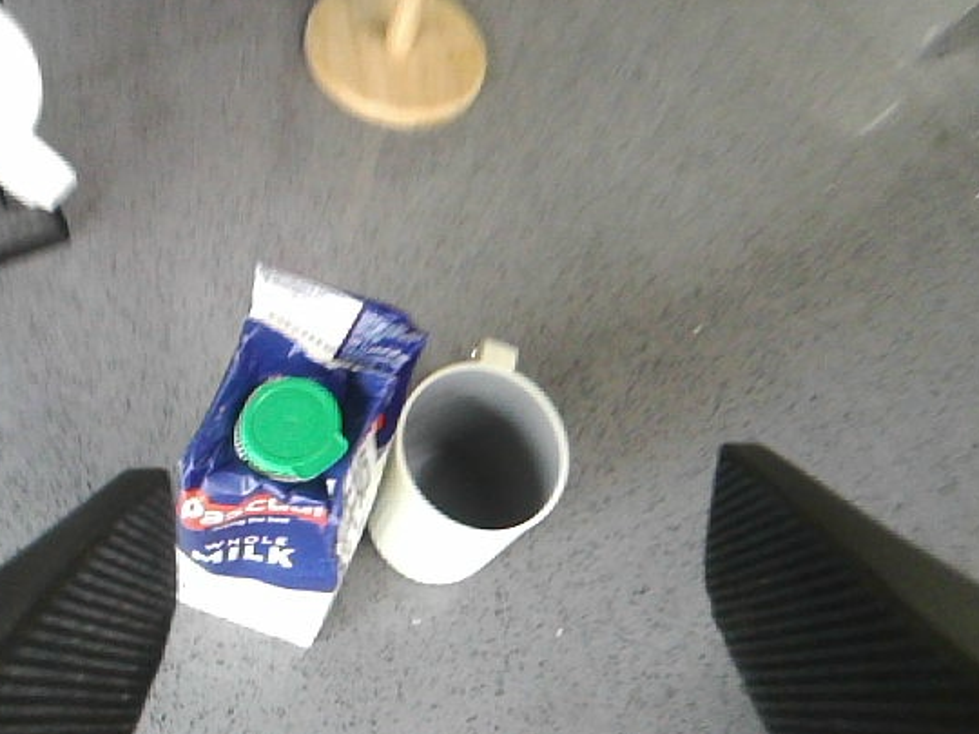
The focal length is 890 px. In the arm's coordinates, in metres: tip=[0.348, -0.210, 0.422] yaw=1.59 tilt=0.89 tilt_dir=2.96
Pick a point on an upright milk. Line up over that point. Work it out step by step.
Upright milk: pixel (296, 473)
Spot straight below the gripper: (248, 720)
Error right in the picture ≈ -0.008 m, after correcting for the viewing angle (in raw pixels, the point is right of the landing spot)
Error up in the picture ≈ 0.059 m
Picture right, in the arm's axes = (cos(yaw), sin(yaw)) = (cos(1.59), sin(1.59)) = (-0.019, 1.000)
Picture up, in the arm's axes = (-sin(yaw), cos(yaw)) = (-1.000, -0.019)
Move = error right × picture right + error up × picture up = -0.008 × (-0.019, 1.000) + 0.059 × (-1.000, -0.019) = (-0.059, -0.009) m
New position = tip + move = (0.348, -0.210) + (-0.059, -0.009) = (0.289, -0.219) m
Distance to move = √((-0.059)² + (-0.009)²) = 0.060 m
Lined up before moving (within 0.02 m)? 0.060 ≥ 0.02, so no
